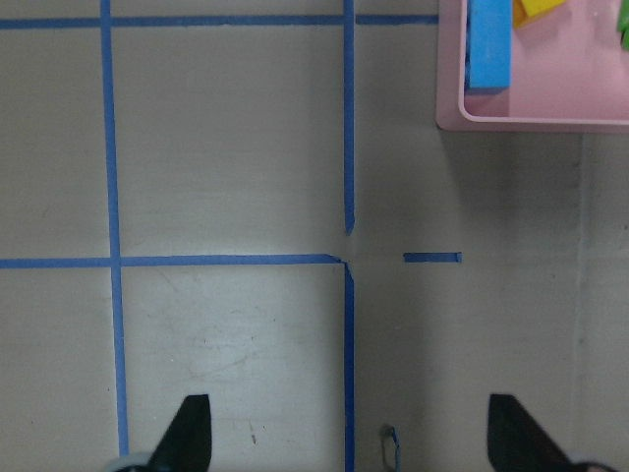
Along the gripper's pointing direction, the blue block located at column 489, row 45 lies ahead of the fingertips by 28.7 cm.
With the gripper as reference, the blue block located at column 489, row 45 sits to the right.
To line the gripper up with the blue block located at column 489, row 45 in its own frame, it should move 14.5 cm to the right and 20.4 cm up.
